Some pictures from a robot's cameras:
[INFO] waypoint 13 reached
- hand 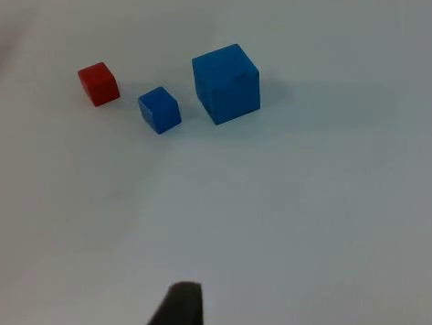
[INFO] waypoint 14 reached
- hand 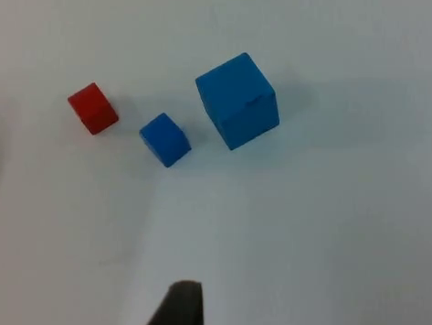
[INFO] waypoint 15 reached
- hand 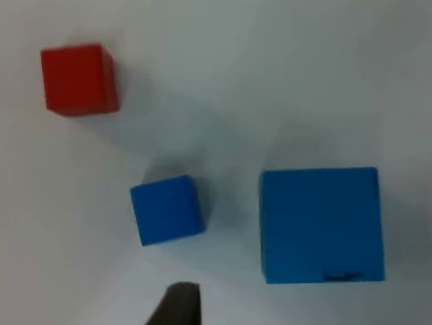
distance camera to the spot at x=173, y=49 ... 30 centimeters
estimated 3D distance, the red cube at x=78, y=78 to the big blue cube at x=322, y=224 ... 13 centimeters
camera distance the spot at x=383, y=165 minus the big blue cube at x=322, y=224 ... 5 centimeters
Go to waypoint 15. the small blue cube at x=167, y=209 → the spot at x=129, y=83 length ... 8 centimeters
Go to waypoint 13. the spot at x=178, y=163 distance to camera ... 52 centimeters
